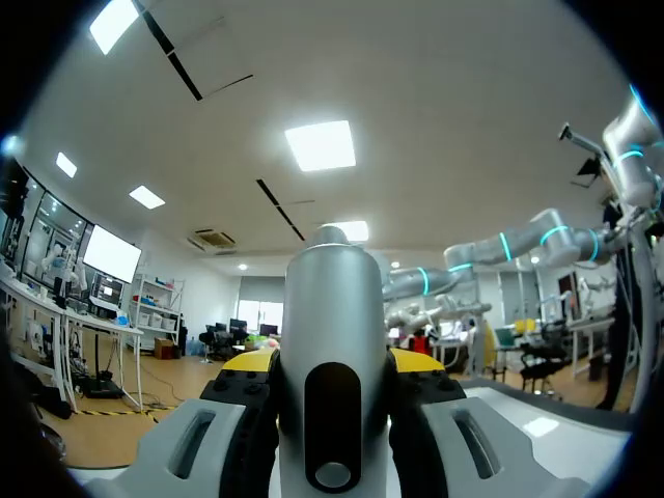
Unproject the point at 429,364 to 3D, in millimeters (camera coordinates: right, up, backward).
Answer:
(40, -47, -81)

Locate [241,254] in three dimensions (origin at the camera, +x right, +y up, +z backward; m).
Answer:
(-2.165, 0.053, -4.627)

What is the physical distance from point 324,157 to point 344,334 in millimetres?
2198

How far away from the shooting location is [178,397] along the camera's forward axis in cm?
157.1

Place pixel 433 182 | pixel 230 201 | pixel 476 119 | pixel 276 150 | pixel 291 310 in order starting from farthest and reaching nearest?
1. pixel 230 201
2. pixel 433 182
3. pixel 276 150
4. pixel 476 119
5. pixel 291 310

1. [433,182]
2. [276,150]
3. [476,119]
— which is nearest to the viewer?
[476,119]

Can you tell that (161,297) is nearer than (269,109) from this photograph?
No

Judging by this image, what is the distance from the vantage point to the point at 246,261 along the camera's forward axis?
4882 millimetres

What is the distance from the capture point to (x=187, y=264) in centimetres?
442.1

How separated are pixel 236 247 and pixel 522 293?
626.9 cm

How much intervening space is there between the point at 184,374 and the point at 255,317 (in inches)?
108.65

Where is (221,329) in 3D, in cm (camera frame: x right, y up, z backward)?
(-304.9, -190.6, -499.5)

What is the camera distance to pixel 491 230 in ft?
10.697

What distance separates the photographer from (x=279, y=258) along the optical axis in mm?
4649

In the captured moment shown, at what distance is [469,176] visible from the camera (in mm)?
2173

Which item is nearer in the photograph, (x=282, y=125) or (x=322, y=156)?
(x=282, y=125)

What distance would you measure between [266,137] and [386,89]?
119.3 cm

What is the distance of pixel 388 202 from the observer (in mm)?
2846

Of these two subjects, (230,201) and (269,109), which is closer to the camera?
(269,109)

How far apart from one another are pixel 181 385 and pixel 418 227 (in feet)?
14.018

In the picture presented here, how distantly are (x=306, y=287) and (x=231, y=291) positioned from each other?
6.446 m

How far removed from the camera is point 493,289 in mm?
4468

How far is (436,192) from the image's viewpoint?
2551mm
